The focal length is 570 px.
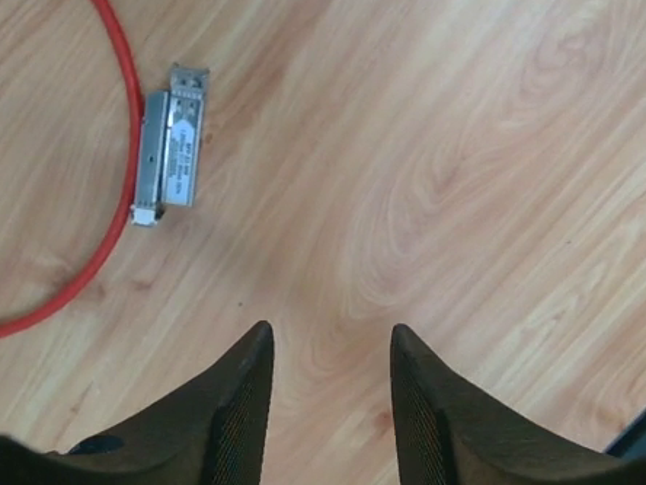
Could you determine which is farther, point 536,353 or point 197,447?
point 536,353

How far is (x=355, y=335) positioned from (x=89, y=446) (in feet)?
0.684

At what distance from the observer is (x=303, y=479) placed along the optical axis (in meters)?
0.302

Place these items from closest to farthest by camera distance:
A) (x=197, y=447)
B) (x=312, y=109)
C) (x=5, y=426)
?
(x=197, y=447), (x=312, y=109), (x=5, y=426)

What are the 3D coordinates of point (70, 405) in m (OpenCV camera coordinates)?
(-0.125, 0.081, 0.280)

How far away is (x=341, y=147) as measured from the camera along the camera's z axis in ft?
0.818

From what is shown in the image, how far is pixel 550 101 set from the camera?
24.8 cm

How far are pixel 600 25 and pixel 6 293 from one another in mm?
287

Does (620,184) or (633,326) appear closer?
(620,184)

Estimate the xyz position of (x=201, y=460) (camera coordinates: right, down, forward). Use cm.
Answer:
(-1.6, 2.8, 7.3)

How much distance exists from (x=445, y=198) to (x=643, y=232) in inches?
3.96

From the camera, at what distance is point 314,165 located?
0.251 m

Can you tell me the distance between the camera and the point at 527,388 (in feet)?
0.960

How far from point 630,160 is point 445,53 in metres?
0.101

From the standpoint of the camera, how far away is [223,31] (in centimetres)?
23.3

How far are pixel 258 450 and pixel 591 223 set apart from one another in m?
0.209

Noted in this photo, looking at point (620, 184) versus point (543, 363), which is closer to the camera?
point (620, 184)

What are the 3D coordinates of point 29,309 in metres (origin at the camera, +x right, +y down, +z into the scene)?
(-0.136, 0.031, 0.264)

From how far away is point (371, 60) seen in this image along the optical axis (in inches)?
9.41

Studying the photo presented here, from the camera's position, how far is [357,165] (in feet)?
0.828

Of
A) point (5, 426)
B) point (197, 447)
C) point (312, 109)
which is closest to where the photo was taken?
point (197, 447)

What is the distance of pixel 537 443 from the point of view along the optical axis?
0.250ft

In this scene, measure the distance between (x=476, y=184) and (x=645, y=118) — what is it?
0.081 metres
